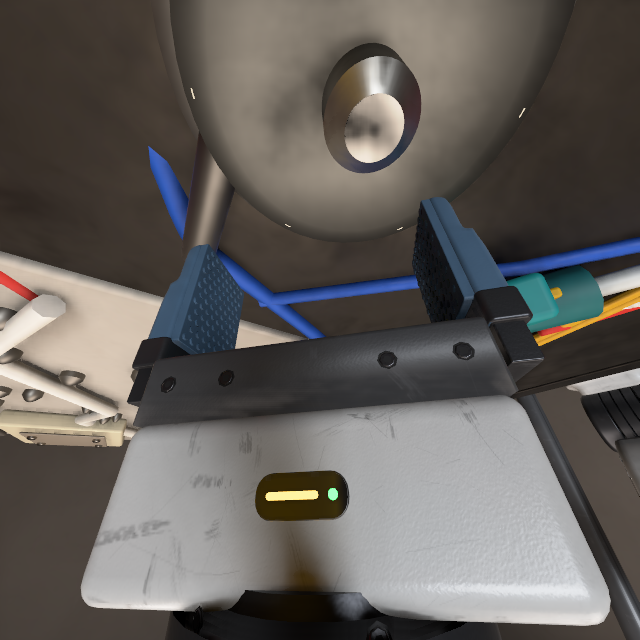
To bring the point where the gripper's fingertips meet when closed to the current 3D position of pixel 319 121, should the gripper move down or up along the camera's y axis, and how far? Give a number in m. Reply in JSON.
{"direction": "up", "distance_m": 0.072}

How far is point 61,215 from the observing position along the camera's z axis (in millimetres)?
216

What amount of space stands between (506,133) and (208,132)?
16.6 centimetres

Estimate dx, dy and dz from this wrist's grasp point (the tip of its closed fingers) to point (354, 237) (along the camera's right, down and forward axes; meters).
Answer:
(0.029, -0.032, 0.073)

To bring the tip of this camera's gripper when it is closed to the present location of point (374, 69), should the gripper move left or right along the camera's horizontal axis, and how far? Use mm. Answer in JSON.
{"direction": "right", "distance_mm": 23}

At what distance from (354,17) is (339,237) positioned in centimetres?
11.2

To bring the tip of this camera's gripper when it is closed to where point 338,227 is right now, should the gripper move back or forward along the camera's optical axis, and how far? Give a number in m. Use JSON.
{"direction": "forward", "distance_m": 0.061}

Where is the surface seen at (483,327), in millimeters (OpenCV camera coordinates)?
(40, 2, 62)

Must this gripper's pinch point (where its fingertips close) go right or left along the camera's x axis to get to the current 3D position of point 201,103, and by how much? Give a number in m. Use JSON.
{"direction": "left", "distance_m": 0.058}

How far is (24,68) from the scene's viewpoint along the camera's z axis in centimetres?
14.1

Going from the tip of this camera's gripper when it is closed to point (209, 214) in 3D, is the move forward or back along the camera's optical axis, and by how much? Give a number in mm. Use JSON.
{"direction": "forward", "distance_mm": 58}

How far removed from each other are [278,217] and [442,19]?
123mm

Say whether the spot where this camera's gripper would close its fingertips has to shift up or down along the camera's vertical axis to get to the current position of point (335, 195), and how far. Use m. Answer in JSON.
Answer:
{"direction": "up", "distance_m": 0.050}

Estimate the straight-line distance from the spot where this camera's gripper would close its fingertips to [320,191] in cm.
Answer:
6.4

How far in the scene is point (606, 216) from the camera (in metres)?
0.234

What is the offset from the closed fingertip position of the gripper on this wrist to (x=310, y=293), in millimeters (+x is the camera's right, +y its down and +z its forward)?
(-10, 2, 171)

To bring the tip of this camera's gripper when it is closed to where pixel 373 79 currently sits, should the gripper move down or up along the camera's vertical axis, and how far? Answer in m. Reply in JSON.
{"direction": "up", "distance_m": 0.062}

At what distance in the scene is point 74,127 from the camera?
0.165 m

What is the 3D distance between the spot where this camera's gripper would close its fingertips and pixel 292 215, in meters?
0.068

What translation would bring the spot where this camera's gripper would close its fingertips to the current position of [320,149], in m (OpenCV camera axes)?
(0.002, -0.064, 0.018)
